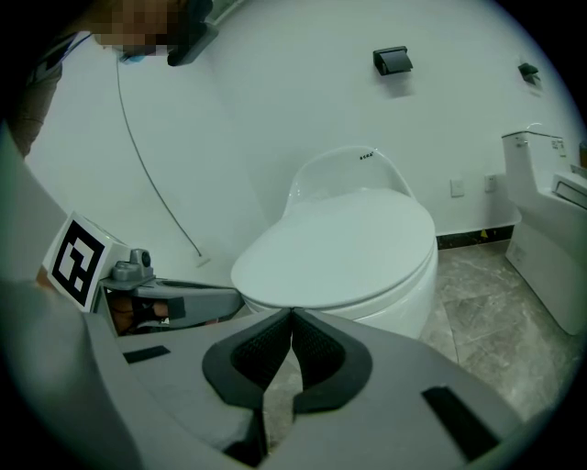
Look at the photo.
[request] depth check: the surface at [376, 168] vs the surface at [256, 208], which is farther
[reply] the surface at [256, 208]
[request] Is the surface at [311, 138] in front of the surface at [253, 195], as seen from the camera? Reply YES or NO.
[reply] YES
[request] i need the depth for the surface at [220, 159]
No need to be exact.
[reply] 788 mm
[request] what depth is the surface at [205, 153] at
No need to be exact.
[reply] 701 mm
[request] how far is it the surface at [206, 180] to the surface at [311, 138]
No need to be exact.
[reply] 666 mm
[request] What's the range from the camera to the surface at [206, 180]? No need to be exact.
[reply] 712 mm
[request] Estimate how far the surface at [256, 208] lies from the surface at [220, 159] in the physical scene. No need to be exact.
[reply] 435 mm
